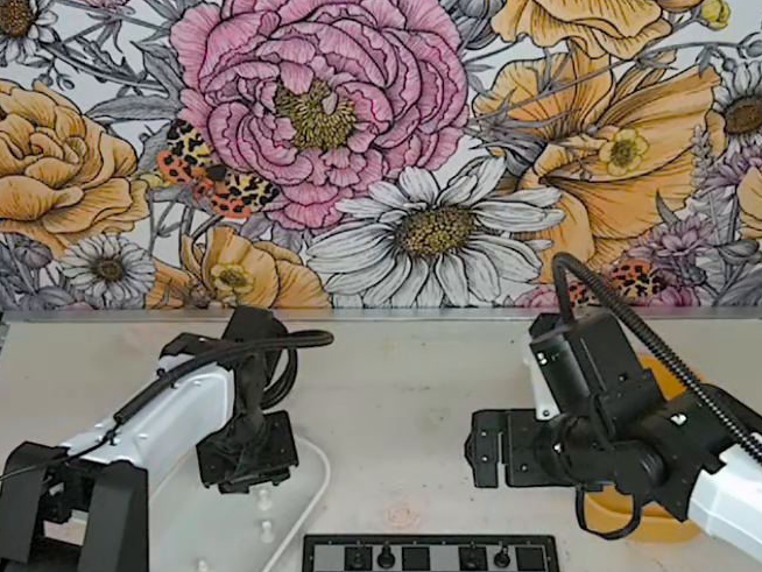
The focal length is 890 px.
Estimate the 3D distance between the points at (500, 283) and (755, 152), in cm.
36.4
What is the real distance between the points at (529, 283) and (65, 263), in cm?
64.9
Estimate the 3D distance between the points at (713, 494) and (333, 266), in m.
0.766
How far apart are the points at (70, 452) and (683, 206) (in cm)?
87.9
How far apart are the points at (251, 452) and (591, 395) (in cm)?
37.9
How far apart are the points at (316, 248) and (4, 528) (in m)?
0.705
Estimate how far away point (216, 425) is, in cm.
73.8
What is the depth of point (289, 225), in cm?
117.7
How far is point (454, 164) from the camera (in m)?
1.105
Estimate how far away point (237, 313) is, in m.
0.862
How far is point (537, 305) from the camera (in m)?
1.294
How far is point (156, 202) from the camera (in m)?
1.149
